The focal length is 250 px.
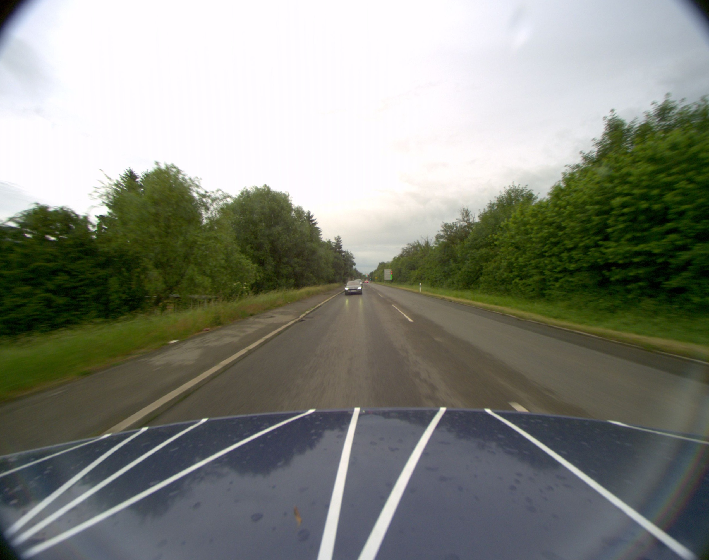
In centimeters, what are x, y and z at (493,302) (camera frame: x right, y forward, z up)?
(822, 1490, -135)

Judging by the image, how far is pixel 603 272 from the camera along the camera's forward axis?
36.1ft

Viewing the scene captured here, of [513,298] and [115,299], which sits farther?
[513,298]

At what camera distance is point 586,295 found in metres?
11.7

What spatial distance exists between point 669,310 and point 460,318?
21.7 feet

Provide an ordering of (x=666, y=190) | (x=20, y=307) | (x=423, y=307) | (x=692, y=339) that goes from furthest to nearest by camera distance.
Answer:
1. (x=423, y=307)
2. (x=666, y=190)
3. (x=20, y=307)
4. (x=692, y=339)

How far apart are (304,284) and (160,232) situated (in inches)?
703

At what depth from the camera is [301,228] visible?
2582 centimetres

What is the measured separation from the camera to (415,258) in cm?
5528

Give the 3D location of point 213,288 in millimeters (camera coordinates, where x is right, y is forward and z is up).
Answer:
(-7154, 12975, -426)

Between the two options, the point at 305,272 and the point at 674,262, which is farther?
the point at 305,272

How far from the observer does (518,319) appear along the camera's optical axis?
1001cm

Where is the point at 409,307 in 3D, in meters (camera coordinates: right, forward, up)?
(3.07, 14.07, -1.56)

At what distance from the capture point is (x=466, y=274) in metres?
24.1

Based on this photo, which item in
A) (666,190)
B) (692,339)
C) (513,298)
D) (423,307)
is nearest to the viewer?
(692,339)

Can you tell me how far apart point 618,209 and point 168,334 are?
15.8 meters

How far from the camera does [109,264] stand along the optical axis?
471 inches

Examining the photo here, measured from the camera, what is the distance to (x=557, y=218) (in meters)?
12.4

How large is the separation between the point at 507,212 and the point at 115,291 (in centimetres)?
2897

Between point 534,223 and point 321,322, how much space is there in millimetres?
12655

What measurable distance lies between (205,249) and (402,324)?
8092 millimetres

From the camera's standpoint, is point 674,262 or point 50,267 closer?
point 674,262

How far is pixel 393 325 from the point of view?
8.96 meters
